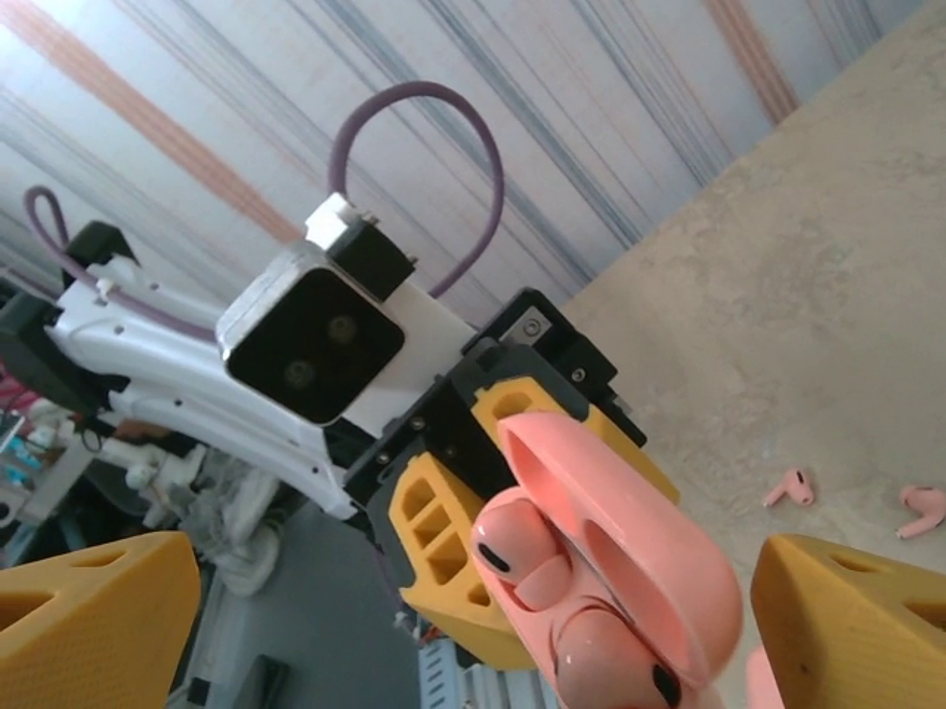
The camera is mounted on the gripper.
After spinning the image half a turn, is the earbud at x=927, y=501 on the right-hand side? no
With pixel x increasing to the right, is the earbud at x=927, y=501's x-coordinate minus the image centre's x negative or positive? positive
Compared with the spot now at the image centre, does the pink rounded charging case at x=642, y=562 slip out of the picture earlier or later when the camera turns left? earlier
